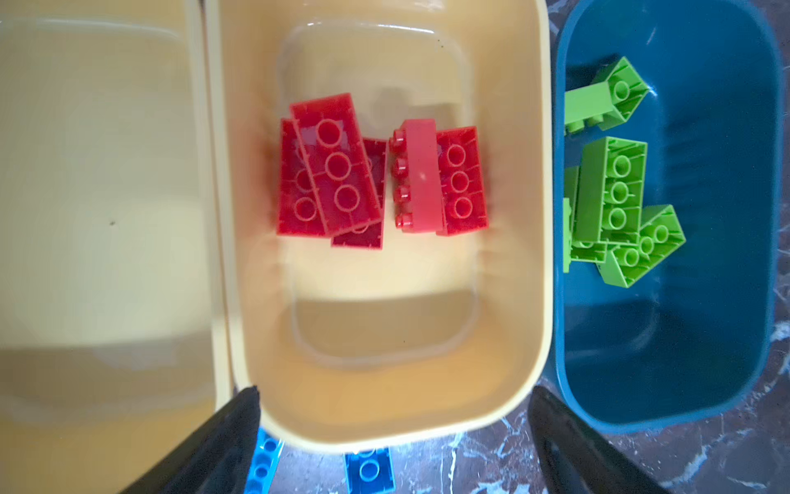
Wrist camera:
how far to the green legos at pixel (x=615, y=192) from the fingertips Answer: Estimated at 19.7 centimeters.
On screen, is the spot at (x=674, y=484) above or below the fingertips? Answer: The spot at (x=674, y=484) appears below the fingertips in the picture.
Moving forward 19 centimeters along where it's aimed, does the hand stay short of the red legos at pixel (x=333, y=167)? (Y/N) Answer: N.
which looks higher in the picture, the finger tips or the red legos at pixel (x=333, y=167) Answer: In the picture, the red legos at pixel (x=333, y=167) appears higher than the finger tips.
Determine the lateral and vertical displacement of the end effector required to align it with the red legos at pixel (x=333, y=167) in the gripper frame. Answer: In gripper coordinates, pointing the fingers straight at the red legos at pixel (x=333, y=167) calls for a shift of 3.0 centimeters to the left and 5.6 centimeters up.
